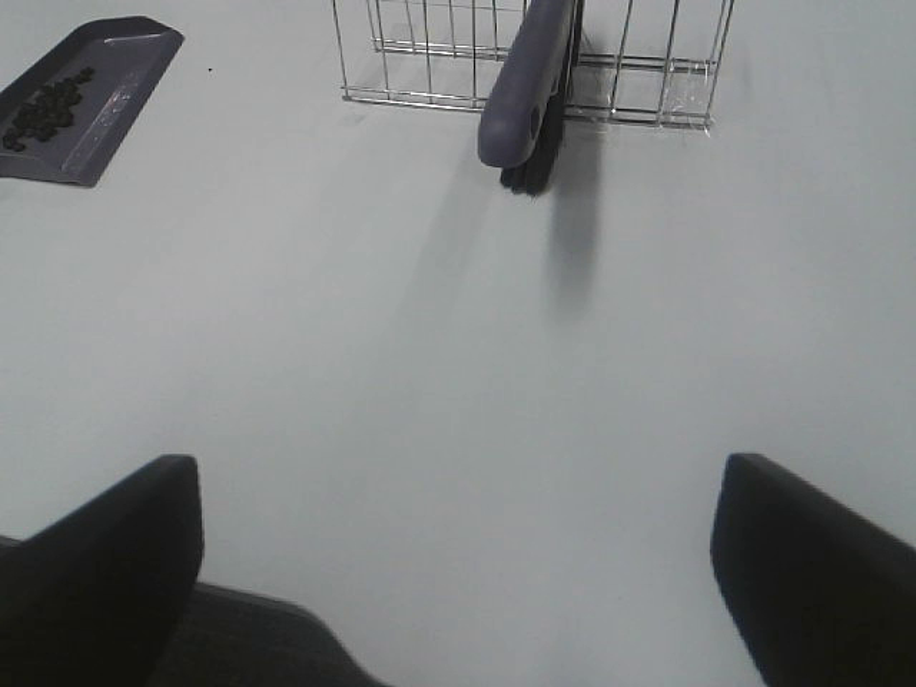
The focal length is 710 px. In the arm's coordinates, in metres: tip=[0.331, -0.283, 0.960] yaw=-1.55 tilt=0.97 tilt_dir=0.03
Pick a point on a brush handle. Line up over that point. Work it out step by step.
Brush handle: at (530, 78)
Where the gripper would land: below the image
Error right in the image: about 0.040 m
Error up in the image: about 0.269 m
Image right, in the arm's axes = (cos(yaw), sin(yaw)) = (cos(-1.55), sin(-1.55)) = (0.021, -1.000)
Image up, in the arm's axes = (-sin(yaw), cos(yaw)) = (1.000, 0.021)
Move = error right * image right + error up * image up = 0.040 * (0.021, -1.000) + 0.269 * (1.000, 0.021) = (0.270, -0.034) m
New position = tip + move = (0.331, -0.283) + (0.270, -0.034) = (0.601, -0.317) m
Length of the move = sqrt(0.270^2 + (-0.034)^2) = 0.272 m
Already lined up (within 0.02 m)? 0.272 >= 0.02, so no
